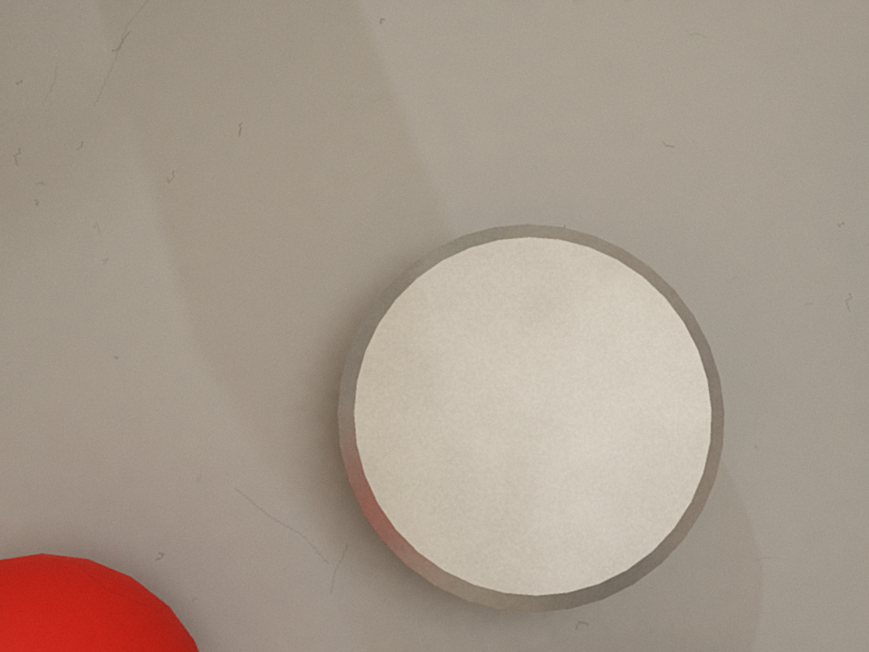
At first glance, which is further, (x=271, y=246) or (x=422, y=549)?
(x=271, y=246)

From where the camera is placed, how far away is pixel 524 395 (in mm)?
212

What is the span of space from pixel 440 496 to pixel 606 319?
0.053 meters

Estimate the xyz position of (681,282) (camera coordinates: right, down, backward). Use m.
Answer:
(0.063, -0.011, -0.251)

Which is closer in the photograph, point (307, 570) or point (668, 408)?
point (668, 408)

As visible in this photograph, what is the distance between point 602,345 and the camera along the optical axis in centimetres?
21.3

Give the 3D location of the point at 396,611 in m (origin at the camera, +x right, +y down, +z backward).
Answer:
(-0.009, 0.070, -0.239)

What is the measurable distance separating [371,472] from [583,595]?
0.052m

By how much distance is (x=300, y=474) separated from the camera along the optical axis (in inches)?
9.61

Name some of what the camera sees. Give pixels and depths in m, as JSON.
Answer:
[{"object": "can", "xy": [530, 417], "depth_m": 0.211}]

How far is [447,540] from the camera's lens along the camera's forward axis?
8.17 inches

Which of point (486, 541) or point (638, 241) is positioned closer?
point (486, 541)

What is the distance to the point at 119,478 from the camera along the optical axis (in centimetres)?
24.4

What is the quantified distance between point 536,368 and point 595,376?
0.042ft

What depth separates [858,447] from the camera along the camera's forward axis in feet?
0.803

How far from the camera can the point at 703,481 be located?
21.0 cm

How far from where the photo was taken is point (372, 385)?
212 millimetres
